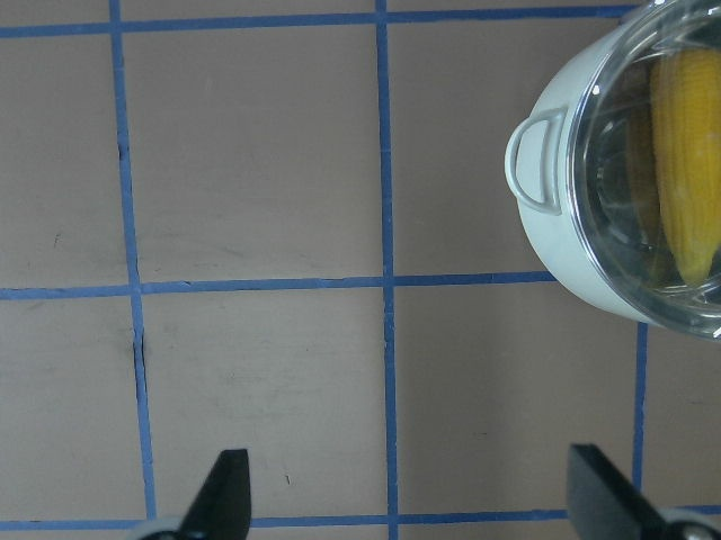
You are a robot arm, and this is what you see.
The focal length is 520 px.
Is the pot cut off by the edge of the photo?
Yes, part of the pot is out of frame.
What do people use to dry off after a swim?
A towel
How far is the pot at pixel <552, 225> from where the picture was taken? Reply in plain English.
Looks like 39.8 centimeters.
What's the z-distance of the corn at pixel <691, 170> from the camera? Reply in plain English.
Its depth is about 39.4 centimeters.
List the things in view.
A white pot, a clear lid, a yellow corn-like item, a tan surface with blue grid lines, and two dark gripper fingers.
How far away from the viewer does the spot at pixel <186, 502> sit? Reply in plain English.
51.8 centimeters, roughly.
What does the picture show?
A white pot with a clear lid and a yellow corn-like item visible inside sits on a tan surface marked with a blue grid, with dark gripper fingers at the bottom edge.
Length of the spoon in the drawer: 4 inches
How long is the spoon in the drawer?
The spoon in the drawer is 4 inches long.
